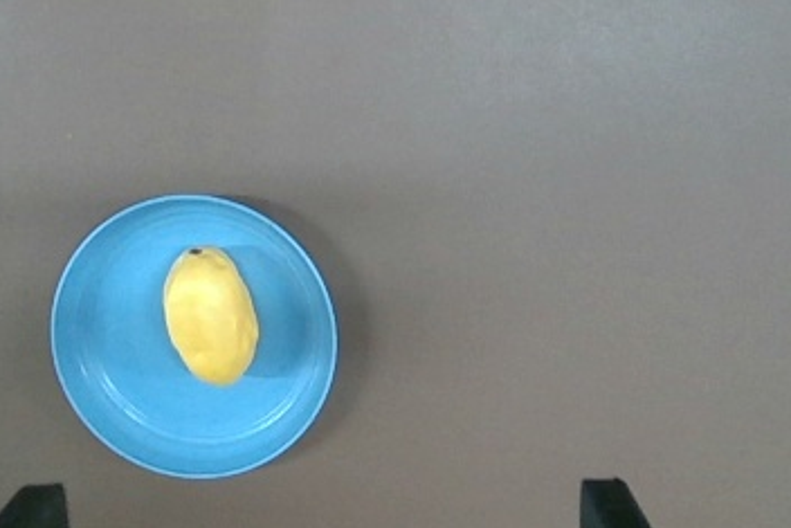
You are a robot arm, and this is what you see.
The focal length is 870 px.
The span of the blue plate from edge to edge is 196 millimetres.
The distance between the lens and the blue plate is 613 millimetres.
